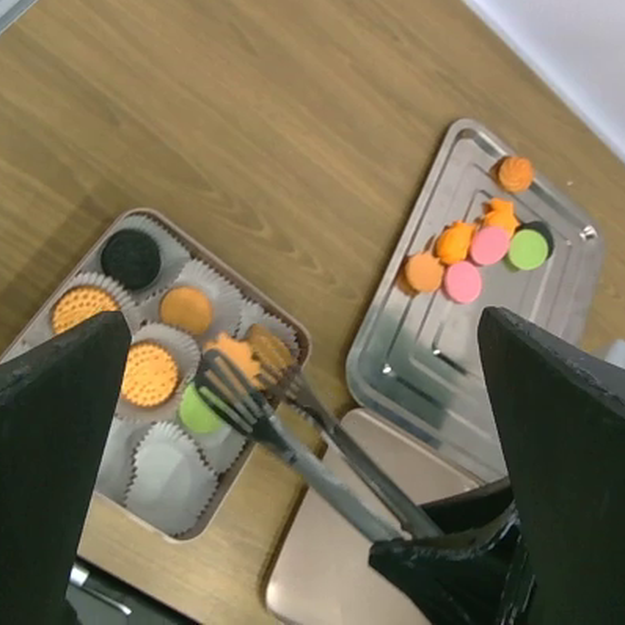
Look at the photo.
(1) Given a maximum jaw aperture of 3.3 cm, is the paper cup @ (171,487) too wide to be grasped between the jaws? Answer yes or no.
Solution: yes
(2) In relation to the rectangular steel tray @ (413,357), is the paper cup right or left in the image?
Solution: left
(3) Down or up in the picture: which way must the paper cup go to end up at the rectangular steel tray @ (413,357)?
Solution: up
